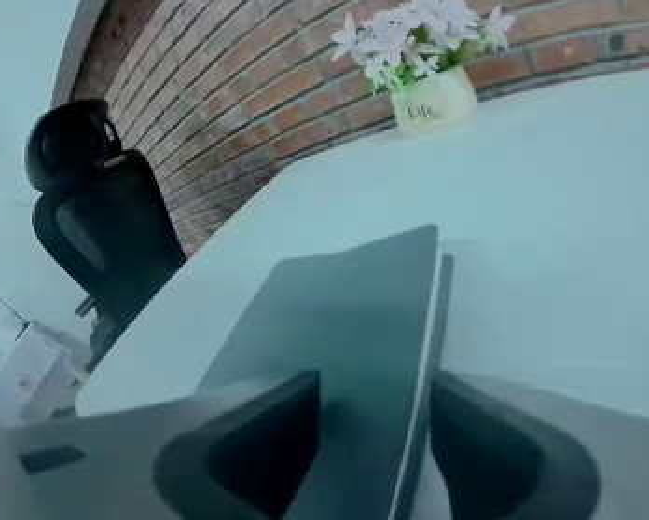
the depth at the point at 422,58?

about 28cm

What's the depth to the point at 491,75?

about 37cm

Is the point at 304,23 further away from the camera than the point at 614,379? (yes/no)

yes

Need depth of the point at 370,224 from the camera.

about 26cm

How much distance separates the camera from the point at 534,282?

about 13cm

